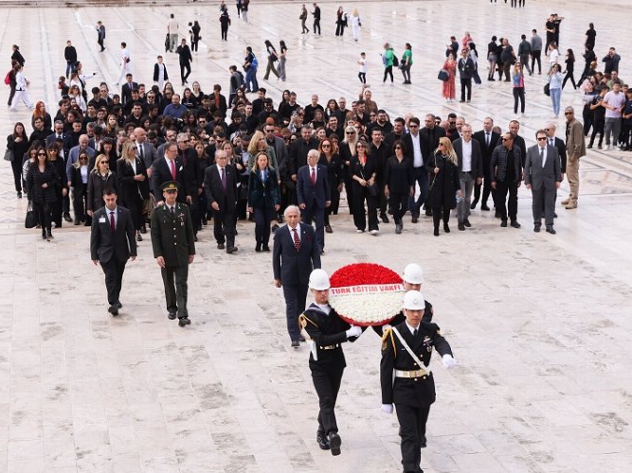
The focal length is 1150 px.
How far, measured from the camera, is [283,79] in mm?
35087

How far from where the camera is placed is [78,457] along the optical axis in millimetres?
10053

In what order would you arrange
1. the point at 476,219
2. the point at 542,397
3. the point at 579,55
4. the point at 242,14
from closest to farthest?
the point at 542,397, the point at 476,219, the point at 579,55, the point at 242,14

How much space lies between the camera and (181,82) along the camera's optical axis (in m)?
35.5

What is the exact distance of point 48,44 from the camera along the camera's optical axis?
44.8 meters

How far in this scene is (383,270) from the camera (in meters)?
9.87

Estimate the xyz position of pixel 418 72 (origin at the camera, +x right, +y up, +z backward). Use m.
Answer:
(3.28, 5.26, -36.81)

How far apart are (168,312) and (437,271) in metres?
3.83

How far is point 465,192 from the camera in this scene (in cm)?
1822

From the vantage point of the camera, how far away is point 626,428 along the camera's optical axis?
10611 mm

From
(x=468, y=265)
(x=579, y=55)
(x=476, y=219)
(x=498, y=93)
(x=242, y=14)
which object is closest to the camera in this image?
(x=468, y=265)

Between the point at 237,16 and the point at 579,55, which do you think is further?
the point at 237,16

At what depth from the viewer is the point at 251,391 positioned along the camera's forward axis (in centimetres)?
1153

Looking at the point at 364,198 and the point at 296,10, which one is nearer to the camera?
the point at 364,198

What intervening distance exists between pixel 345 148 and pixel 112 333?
6314 millimetres

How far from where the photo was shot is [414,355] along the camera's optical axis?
9312 millimetres

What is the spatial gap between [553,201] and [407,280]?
821cm

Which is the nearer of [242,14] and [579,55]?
[579,55]

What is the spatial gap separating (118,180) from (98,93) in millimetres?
6027

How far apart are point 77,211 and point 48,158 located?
110 cm

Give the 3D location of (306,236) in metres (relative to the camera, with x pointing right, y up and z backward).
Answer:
(-0.10, -0.01, -12.49)

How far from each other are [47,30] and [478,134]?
116 ft

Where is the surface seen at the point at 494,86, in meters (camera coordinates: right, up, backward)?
(5.27, 4.44, -34.02)
